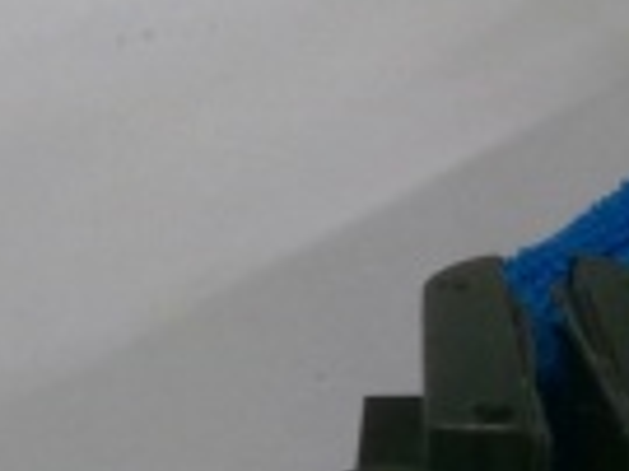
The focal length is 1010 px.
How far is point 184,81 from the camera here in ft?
0.751

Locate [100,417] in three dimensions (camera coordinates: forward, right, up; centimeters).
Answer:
(17.8, -3.6, -3.2)

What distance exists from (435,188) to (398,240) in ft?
0.058

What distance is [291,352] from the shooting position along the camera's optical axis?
0.191 metres

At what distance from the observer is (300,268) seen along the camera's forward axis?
202 millimetres

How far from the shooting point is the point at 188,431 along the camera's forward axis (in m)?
0.178

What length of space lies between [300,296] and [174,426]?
36 mm

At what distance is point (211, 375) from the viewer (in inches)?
7.31

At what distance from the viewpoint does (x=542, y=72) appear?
0.811 ft

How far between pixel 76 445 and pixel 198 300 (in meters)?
0.036

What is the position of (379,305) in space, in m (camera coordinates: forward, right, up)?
(0.199, 0.013, -0.014)

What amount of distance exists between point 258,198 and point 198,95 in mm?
31

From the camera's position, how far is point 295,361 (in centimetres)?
18.9

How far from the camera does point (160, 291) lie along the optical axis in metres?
0.195

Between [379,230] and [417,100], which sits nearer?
[379,230]

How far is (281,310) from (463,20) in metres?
0.100

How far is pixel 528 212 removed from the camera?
218mm

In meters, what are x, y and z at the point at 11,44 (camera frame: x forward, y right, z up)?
(0.229, -0.064, 0.041)

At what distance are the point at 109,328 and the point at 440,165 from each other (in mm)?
80
